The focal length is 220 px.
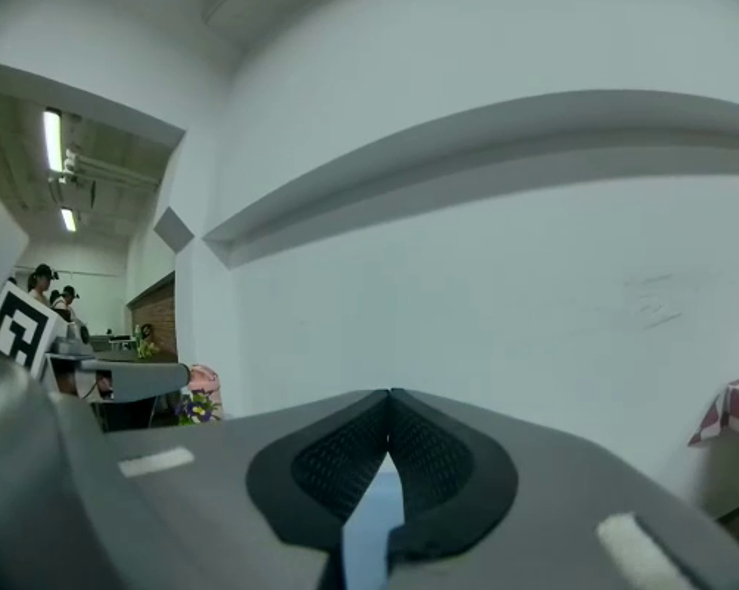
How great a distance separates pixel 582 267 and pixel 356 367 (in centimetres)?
66.3

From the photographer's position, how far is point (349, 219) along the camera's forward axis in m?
0.691

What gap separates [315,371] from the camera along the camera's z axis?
761mm

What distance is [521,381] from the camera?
442mm

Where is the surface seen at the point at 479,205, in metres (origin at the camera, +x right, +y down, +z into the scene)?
(0.276, -0.226, 0.493)

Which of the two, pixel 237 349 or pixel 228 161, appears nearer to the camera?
pixel 228 161

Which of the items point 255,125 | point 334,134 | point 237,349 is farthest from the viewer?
point 237,349

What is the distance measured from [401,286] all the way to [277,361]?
609mm

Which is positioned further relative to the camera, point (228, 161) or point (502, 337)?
point (228, 161)

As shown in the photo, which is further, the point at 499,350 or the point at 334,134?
the point at 334,134

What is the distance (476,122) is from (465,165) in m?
0.128

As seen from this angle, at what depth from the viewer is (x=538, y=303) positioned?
429mm

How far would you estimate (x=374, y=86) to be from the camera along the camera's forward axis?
463 millimetres

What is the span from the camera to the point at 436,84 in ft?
1.243

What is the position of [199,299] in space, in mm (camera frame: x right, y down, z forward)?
(-813, 32, 941)

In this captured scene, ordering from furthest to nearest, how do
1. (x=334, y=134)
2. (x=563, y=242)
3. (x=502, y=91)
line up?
1. (x=334, y=134)
2. (x=563, y=242)
3. (x=502, y=91)

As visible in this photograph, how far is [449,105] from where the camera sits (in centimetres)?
36.7

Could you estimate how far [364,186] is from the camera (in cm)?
66.4

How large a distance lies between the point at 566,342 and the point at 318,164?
30.49 inches

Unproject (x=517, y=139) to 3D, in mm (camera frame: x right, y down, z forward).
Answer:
(378, -403, 420)

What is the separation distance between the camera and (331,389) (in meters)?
0.724

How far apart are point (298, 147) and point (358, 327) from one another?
1.941ft

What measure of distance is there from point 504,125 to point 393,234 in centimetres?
40.5
